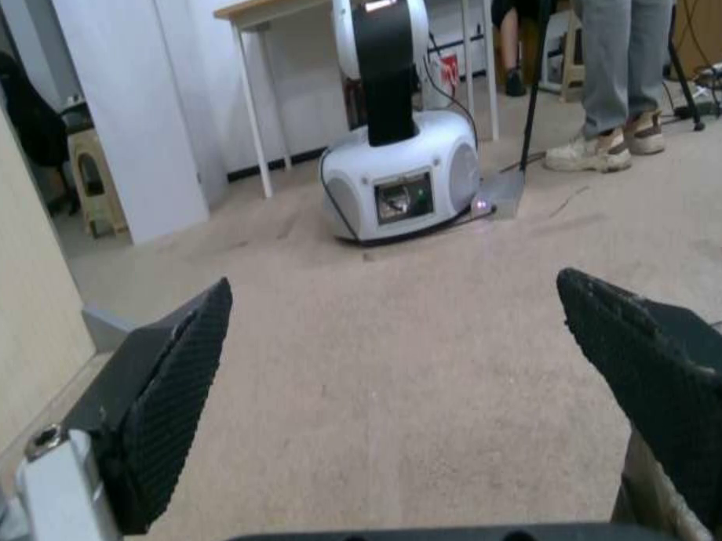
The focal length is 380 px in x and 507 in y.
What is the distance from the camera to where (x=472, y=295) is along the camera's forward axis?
0.861m

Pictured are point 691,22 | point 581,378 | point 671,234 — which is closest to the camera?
point 581,378

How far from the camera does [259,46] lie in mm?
1973

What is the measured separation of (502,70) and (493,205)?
1764 millimetres

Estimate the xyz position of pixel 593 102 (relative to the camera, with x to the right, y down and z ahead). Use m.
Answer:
(0.762, -0.413, 1.238)

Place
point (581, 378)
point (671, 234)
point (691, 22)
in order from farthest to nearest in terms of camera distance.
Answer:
point (691, 22)
point (671, 234)
point (581, 378)

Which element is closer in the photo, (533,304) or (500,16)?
(533,304)

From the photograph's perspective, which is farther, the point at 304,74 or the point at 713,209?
the point at 304,74

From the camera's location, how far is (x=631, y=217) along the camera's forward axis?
0.992 metres

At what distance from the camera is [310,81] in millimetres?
2052

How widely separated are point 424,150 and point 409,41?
8.56 inches

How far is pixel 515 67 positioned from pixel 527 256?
6.127ft

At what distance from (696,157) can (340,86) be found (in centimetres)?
155.0

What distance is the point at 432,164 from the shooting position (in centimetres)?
107.3

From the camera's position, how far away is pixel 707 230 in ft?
2.875

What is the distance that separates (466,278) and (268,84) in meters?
1.540

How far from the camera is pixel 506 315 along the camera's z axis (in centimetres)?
78.2

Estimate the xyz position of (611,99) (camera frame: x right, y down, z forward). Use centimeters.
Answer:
(79.9, -41.0, 120.4)

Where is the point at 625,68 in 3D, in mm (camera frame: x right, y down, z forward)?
(825, -474, 1180)

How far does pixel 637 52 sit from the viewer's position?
1224 millimetres

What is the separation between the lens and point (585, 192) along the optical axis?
45.63 inches

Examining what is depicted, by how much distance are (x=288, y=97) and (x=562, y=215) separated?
150.5 centimetres

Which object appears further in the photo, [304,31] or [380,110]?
[304,31]
